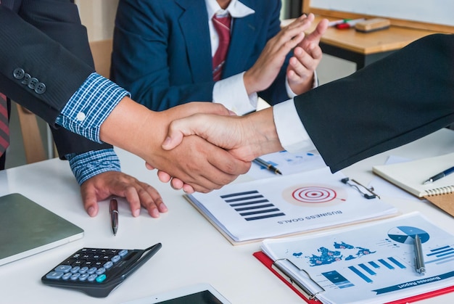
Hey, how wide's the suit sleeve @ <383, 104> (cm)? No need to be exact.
About 13 cm.
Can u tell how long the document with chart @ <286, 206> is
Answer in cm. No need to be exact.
About 31 cm.
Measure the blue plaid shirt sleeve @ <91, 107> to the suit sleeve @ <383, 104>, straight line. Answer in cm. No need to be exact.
About 47 cm.
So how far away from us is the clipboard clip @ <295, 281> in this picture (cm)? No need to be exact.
About 121 cm.
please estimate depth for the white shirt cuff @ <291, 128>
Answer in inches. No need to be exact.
About 58 in.
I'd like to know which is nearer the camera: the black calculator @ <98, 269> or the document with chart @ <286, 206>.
The black calculator.
